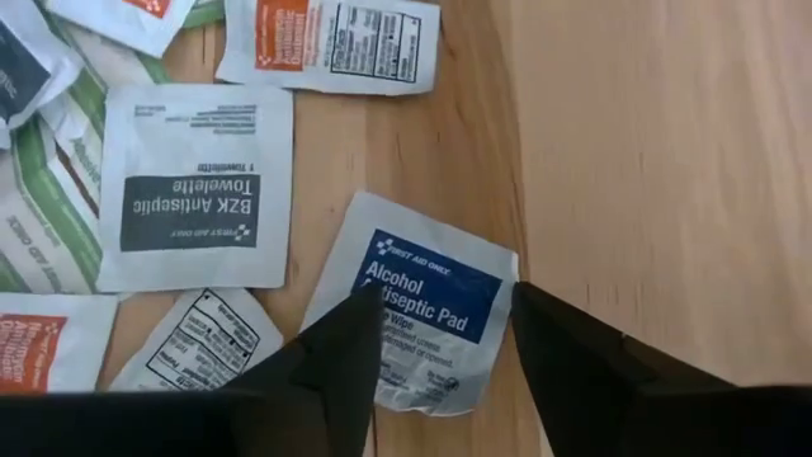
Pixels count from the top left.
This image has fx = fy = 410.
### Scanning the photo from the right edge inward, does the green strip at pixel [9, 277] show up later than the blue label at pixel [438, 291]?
yes

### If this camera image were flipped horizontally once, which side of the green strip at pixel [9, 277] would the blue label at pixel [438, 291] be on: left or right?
left

